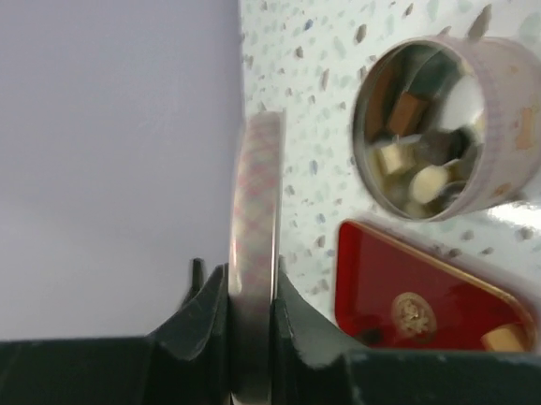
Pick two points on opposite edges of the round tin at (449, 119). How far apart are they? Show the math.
Real size: about 12.0 cm
Opposite edges: (449, 37), (449, 217)
Size in pixels = 217 - 37 = 180 px
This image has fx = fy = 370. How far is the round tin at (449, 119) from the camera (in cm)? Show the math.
Depth = focal length * real size / size in pixels = 370 * 12.0 / 180 = 24.7 cm
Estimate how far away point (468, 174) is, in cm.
28.6
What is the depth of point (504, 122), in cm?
22.4
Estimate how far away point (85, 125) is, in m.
0.660
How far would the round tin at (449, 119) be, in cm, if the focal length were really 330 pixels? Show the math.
Depth = focal length * real size / size in pixels = 330 * 12.0 / 180 = 22.0 cm
